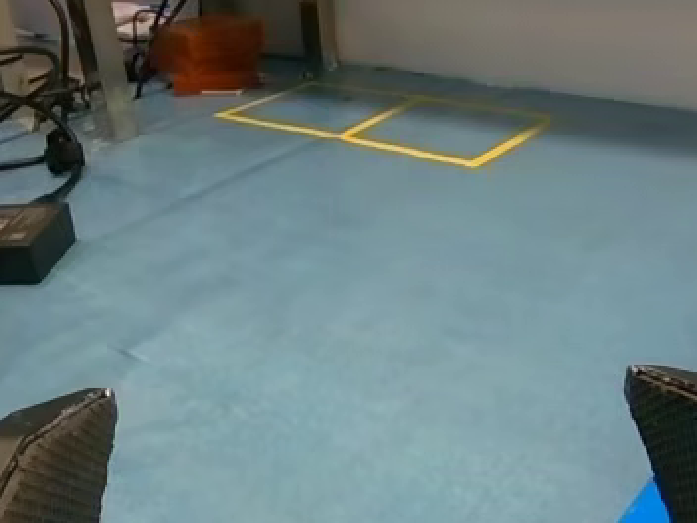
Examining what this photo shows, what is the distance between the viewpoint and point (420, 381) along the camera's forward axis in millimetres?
426

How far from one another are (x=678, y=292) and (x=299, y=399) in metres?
0.254

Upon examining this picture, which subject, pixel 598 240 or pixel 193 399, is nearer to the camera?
pixel 193 399

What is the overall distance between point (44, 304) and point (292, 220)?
20.1cm

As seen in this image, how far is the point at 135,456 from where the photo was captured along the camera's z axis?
375mm

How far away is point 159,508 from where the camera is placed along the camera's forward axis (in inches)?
13.46

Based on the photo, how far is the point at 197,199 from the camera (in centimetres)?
67.6

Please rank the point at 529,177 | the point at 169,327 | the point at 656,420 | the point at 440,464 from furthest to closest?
the point at 529,177, the point at 169,327, the point at 440,464, the point at 656,420

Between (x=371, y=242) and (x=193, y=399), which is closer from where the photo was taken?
(x=193, y=399)

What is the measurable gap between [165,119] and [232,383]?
54.3 cm

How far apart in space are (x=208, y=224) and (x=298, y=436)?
281 millimetres

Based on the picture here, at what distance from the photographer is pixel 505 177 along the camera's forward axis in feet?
2.253

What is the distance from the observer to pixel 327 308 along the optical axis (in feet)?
1.640

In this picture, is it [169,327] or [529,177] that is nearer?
[169,327]

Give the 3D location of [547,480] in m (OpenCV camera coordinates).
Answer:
(0.089, 0.098, 0.355)

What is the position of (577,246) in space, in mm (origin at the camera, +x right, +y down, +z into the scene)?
(160, -10, 565)

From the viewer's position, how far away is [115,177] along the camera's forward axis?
2.395 ft

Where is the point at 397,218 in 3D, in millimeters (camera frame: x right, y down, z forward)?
(38, -32, 620)

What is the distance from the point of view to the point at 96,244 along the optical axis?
600 mm

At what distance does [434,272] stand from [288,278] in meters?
0.099

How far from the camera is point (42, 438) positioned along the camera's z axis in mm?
81

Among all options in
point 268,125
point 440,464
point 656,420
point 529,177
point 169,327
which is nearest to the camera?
point 656,420

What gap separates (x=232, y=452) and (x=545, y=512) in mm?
145
